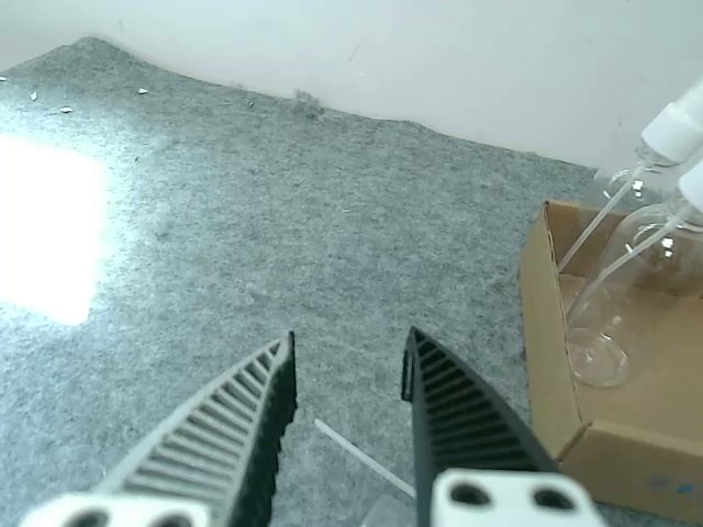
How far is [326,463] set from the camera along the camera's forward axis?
0.277 metres

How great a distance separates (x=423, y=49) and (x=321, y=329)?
33.1 cm

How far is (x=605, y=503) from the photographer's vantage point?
27.0cm

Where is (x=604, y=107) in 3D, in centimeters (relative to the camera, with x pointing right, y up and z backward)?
(25.3, 15.9, -49.3)

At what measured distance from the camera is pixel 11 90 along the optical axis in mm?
532

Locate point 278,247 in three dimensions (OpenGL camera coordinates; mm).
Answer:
(-57, 15, -394)

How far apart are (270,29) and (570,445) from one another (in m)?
0.507

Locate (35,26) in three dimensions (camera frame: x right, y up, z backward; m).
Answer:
(-0.411, 0.314, -0.645)

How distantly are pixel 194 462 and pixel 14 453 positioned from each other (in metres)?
0.256

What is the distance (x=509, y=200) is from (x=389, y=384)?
0.239m

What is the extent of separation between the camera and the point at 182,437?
3.44 inches

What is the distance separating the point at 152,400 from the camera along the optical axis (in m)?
0.298

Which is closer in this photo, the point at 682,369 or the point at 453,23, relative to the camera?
the point at 682,369

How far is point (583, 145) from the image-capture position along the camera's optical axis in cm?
52.6

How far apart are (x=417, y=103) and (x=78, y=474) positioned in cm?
46.8

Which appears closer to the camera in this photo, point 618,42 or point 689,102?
point 689,102

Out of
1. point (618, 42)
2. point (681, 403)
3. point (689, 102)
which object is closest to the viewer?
point (689, 102)

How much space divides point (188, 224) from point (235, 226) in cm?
3.8

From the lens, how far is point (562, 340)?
271 mm

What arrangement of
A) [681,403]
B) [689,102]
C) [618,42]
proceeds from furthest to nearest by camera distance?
[618,42] → [681,403] → [689,102]

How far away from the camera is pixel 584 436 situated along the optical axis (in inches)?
9.02

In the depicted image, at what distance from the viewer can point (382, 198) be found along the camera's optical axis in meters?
0.451

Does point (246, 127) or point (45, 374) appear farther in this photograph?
point (246, 127)
